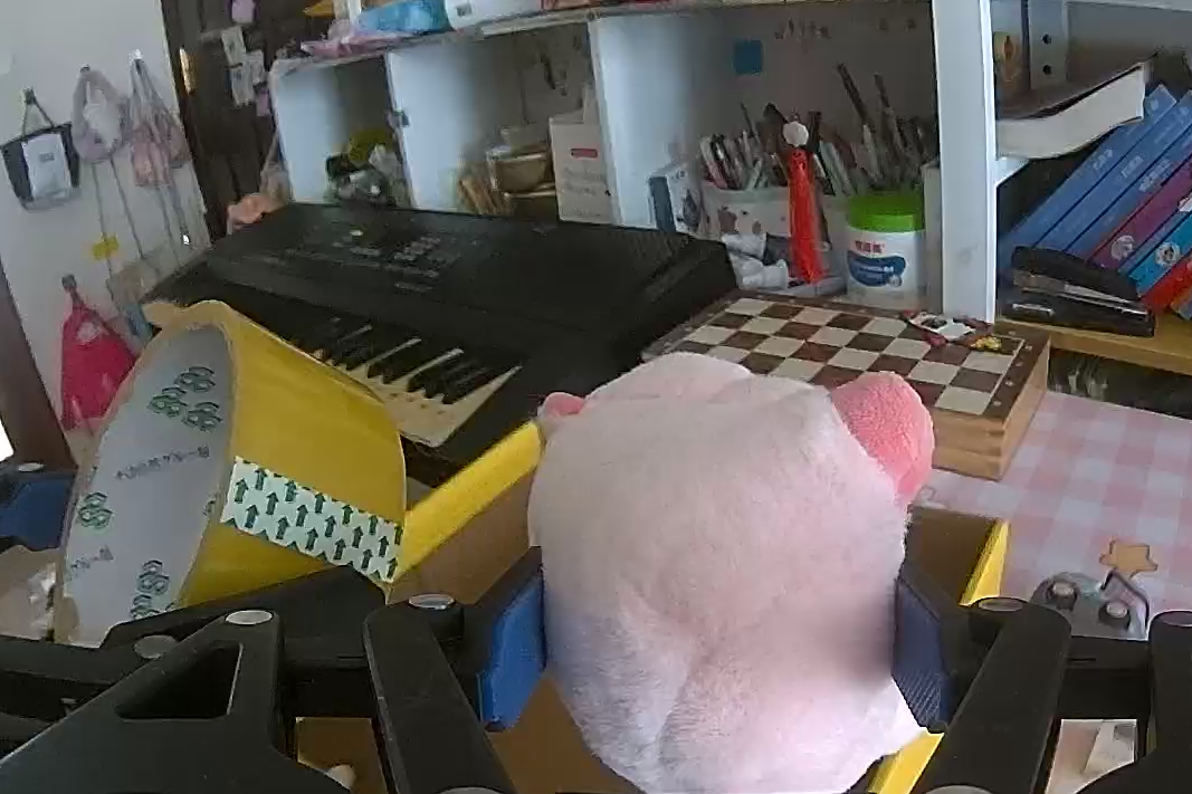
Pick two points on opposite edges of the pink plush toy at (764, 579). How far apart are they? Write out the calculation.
True span ≈ 5.0 cm
Edges: (544, 568), (896, 586)
Apparent span = √((896 - 544)² + (586 - 568)²) = 352 px
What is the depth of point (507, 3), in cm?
89.2
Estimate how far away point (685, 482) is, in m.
0.112
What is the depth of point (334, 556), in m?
0.134
